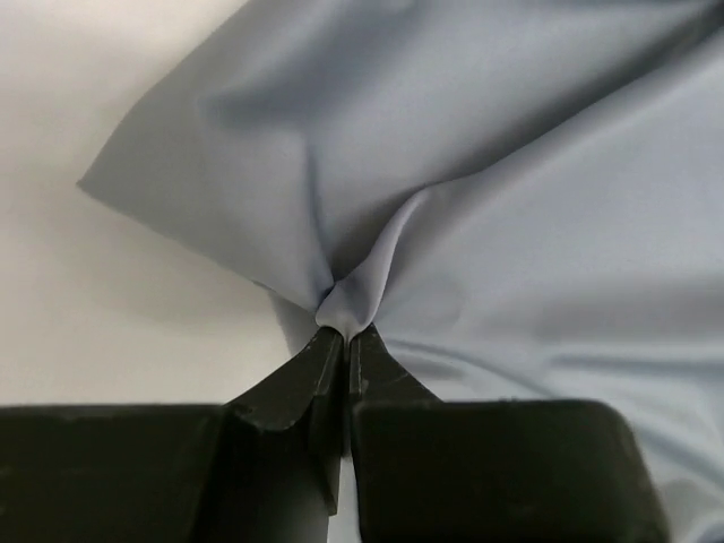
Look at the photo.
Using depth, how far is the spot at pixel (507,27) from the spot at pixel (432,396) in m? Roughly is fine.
Close to 0.12 m.
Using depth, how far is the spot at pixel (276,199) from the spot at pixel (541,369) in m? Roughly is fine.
Close to 0.12 m.
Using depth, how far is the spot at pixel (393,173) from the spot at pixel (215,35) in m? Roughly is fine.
Close to 0.07 m.
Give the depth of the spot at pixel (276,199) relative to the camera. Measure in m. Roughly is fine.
Around 0.14 m.
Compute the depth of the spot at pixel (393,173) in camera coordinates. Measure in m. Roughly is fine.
0.15 m, roughly.
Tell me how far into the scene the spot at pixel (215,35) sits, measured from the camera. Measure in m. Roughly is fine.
I'd say 0.13 m.
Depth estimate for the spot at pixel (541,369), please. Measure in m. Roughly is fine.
I'd say 0.18 m.
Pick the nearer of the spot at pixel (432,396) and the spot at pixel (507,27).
The spot at pixel (432,396) is closer.
